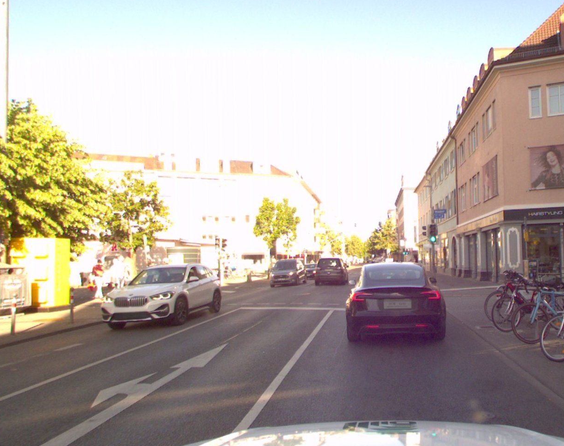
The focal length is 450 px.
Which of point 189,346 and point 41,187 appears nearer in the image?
point 189,346

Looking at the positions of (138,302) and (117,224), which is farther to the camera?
(117,224)

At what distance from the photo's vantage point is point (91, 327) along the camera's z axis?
13.2m

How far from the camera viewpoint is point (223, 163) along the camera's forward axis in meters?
82.1

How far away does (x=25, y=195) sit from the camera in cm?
1715

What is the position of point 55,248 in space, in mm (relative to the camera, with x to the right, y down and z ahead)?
(-7271, 904, 16959)

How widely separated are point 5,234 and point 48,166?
2726 millimetres

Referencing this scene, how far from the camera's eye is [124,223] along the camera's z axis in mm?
31552

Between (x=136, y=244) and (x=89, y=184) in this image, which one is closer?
(x=89, y=184)

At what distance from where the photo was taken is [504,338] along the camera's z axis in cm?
737

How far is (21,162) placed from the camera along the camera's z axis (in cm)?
1738

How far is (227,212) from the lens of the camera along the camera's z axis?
264 ft

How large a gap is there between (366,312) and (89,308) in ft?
43.6

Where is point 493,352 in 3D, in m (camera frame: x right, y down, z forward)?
(3.41, 2.05, 6.58)

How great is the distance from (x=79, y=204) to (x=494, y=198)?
19202 mm

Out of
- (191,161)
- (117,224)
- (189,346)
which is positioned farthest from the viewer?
(191,161)

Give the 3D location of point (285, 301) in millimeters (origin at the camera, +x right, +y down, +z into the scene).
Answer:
(291, 2894, 16712)

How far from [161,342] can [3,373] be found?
8.38 feet

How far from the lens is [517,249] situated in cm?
2033

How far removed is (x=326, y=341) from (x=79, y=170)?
44.9ft

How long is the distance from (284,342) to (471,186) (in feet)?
80.4

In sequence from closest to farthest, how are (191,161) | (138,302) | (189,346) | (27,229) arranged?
(189,346) < (138,302) < (27,229) < (191,161)

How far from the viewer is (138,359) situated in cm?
790
